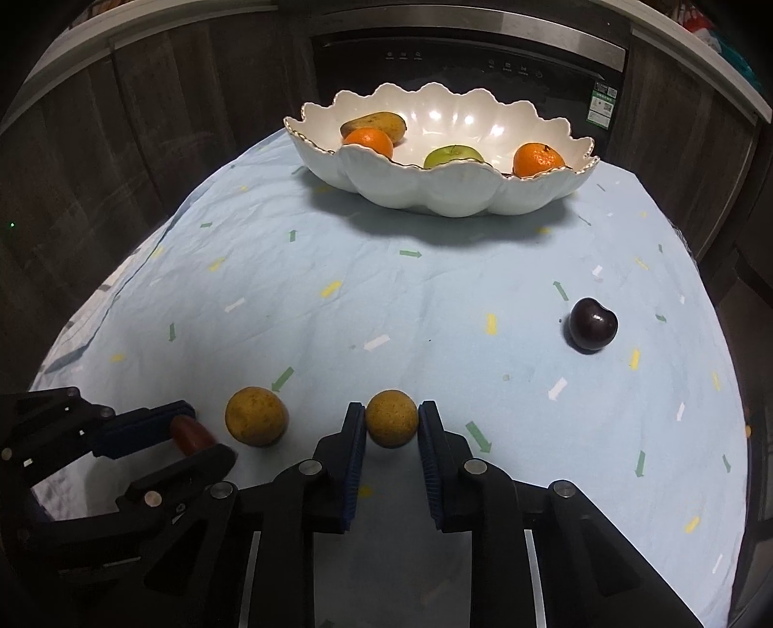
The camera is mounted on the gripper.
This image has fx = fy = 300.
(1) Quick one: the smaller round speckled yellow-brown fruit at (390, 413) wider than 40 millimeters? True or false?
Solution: false
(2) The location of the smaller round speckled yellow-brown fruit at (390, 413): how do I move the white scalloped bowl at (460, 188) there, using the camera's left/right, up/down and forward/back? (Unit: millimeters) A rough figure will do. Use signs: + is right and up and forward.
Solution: -39, -111, -41
